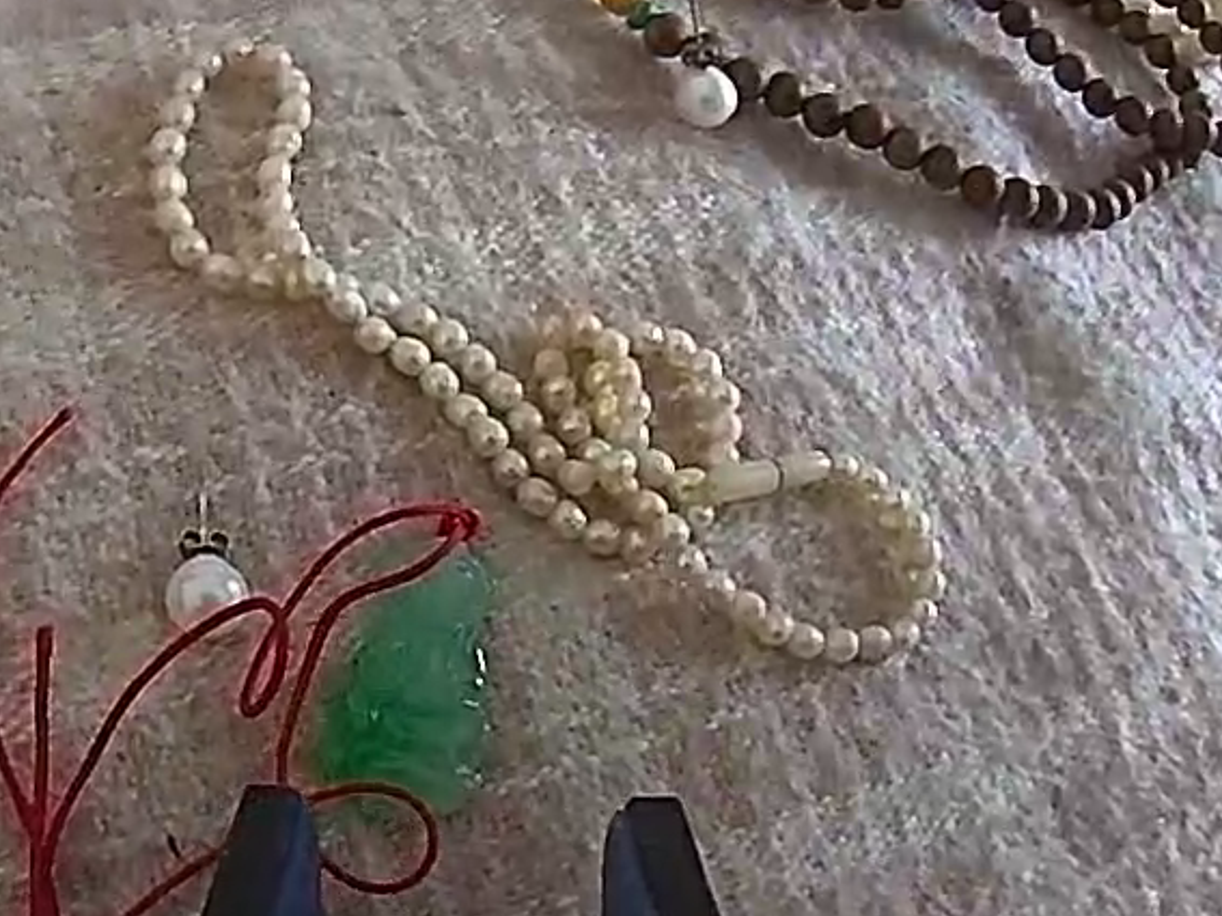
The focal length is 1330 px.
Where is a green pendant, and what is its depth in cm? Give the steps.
Location: (401, 716)
Edge pixels: (330, 665), (487, 681)
Size in the image = √((487 - 330)² + (681 - 665)²) = 158 px
Physical size ≈ 1.6 cm
Distance = focal length · physical size / size in the image = 1330 · 1.6 / 158 = 13.5 cm
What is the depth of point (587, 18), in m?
0.182
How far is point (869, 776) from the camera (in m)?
0.144
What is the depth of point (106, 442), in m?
0.141
